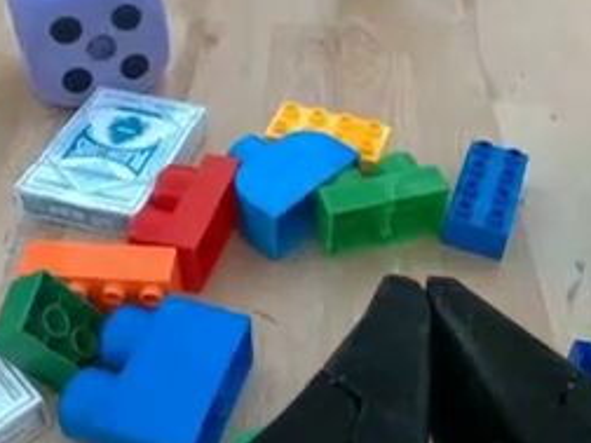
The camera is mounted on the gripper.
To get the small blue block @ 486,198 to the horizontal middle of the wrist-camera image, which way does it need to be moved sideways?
left
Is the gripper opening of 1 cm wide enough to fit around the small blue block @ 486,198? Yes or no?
no
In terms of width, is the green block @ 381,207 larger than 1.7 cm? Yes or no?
yes
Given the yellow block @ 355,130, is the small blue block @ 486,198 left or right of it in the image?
right
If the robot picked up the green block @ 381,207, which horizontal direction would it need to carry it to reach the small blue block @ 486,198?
right
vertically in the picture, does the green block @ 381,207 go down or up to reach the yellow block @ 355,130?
up
